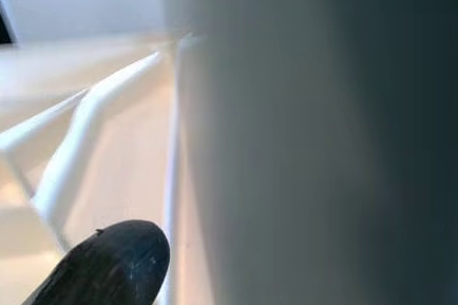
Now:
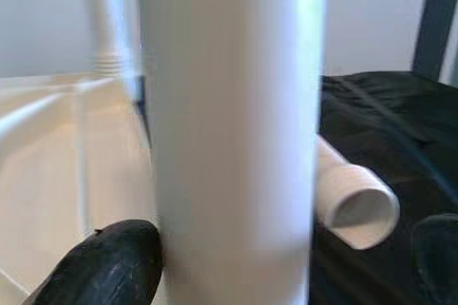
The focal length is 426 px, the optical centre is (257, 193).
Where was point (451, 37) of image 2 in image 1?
out of view
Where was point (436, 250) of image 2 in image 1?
on the gripper
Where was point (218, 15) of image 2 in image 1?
out of view
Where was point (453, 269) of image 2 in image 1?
on the gripper
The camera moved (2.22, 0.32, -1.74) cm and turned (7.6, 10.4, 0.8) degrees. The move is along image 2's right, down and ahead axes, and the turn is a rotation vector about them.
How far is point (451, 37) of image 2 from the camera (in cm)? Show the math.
Same point in image 1: out of view, so can't triangulate
Estimated depth: about 75.3 cm
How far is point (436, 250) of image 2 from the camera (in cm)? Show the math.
Same point in image 1: it moves with the camera, so can't triangulate
Estimated depth: about 8.6 cm
